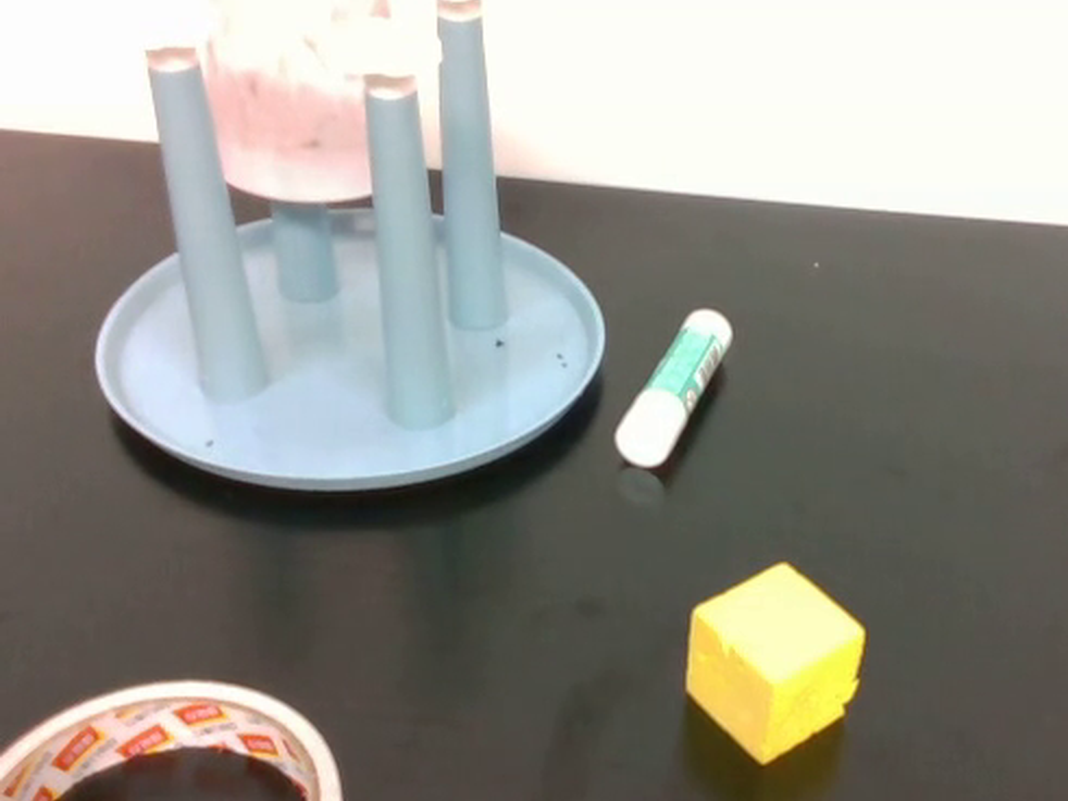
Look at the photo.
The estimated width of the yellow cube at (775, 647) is 5 cm.
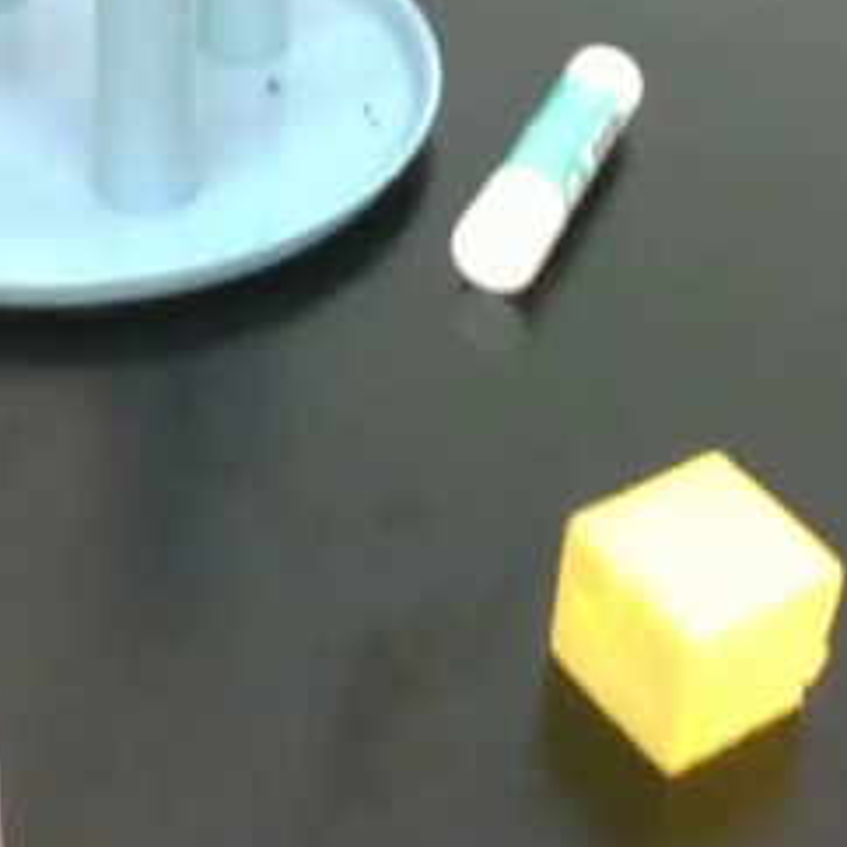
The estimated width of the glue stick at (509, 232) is 2 cm.
